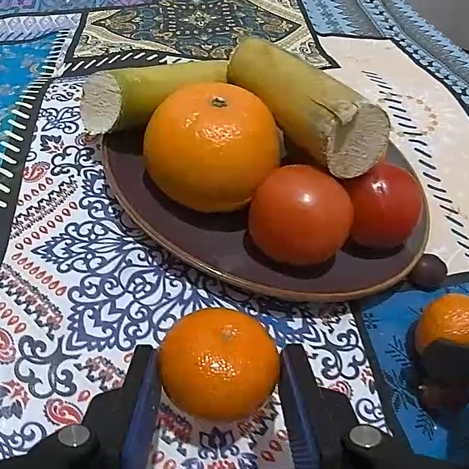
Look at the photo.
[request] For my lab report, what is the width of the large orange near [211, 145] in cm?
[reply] 5.9 cm
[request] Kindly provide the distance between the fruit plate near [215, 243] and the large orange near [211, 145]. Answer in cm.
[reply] 4.6 cm
